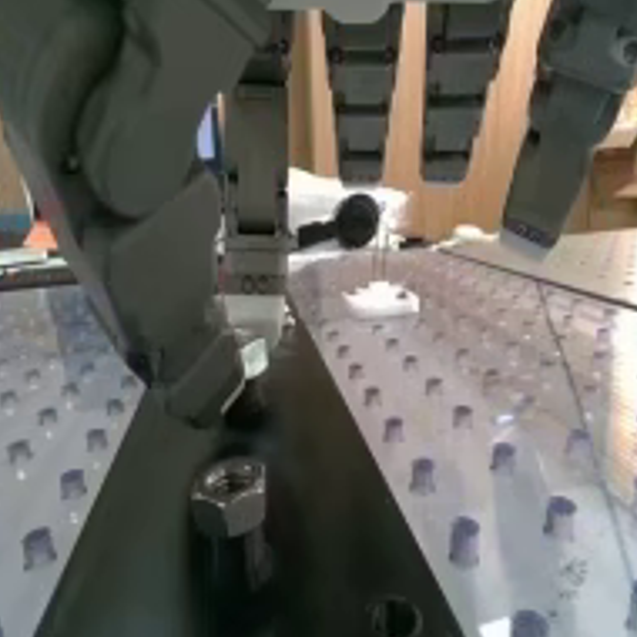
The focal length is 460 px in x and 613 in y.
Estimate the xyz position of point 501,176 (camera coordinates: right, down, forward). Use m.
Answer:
(1.187, -0.697, 2.963)

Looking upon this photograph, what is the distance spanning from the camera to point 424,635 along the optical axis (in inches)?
2.87

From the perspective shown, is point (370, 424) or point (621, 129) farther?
point (621, 129)

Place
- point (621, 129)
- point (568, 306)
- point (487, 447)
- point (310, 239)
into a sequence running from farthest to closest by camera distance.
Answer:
1. point (621, 129)
2. point (310, 239)
3. point (568, 306)
4. point (487, 447)

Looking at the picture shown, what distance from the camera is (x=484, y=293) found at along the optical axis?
1.019 ft

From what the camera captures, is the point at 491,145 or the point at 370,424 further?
the point at 491,145

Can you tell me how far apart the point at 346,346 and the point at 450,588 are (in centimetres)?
14.1

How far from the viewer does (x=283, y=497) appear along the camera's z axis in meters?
0.108

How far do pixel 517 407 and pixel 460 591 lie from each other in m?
0.081

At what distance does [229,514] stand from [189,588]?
16mm

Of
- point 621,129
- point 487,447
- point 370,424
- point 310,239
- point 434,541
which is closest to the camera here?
point 434,541

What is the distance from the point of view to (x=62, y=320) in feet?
1.082

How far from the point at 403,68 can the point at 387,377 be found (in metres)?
2.823

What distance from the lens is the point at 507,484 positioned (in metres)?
0.119

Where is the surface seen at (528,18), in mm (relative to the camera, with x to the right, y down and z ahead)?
(1314, -1418, 2860)

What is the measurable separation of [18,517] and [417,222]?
2880 millimetres

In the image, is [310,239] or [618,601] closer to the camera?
[618,601]

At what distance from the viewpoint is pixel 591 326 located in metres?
0.228

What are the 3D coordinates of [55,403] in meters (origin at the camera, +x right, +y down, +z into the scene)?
(-0.108, 0.027, 0.190)

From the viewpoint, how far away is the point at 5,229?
2.450 m

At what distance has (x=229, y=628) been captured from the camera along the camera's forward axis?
0.251 feet

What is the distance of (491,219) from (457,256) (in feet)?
9.008

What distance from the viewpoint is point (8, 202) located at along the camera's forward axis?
2.574 meters
